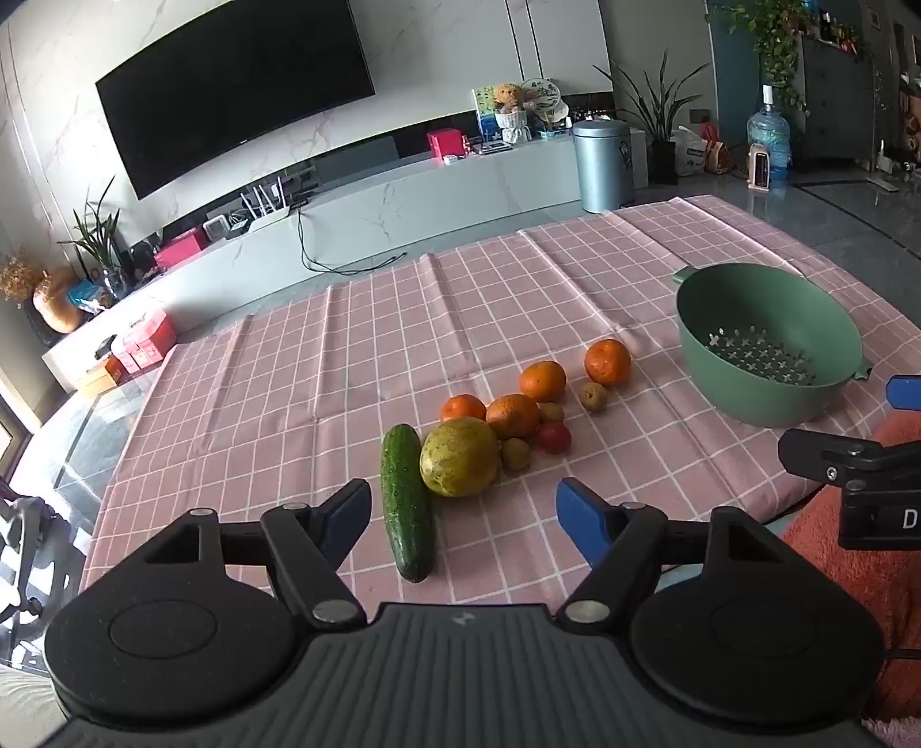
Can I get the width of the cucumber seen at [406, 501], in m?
Looks like 0.038 meters.
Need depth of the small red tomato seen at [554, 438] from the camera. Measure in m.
Estimated at 0.353 meters.
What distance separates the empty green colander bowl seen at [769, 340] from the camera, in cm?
Roughly 39.1 centimeters from the viewpoint.
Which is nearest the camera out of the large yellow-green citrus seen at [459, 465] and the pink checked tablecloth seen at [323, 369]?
Pretty sure it's the large yellow-green citrus.
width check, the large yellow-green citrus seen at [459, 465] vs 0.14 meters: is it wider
No.
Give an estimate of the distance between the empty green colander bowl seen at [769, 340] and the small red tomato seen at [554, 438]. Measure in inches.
roughly 11.3 inches
